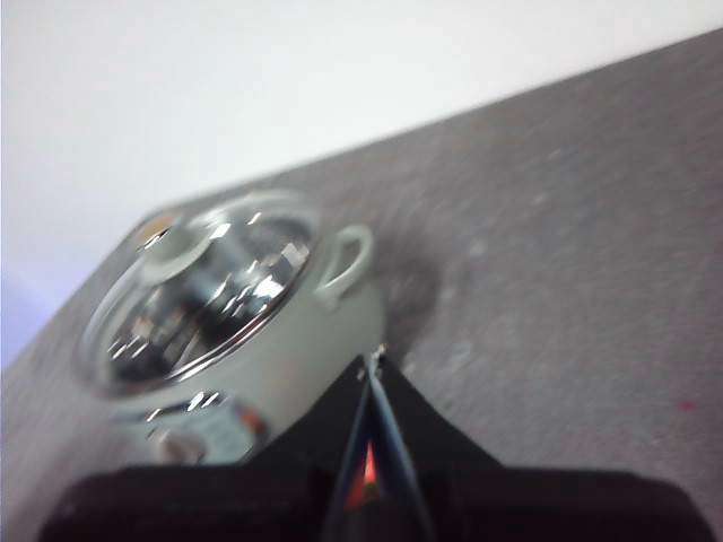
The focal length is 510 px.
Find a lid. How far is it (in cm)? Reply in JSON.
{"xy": [174, 328], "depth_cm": 51.7}
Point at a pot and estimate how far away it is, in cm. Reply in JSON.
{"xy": [242, 307], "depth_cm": 54.4}
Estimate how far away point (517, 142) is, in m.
0.634
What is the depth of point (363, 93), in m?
0.807
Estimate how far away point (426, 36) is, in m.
0.726
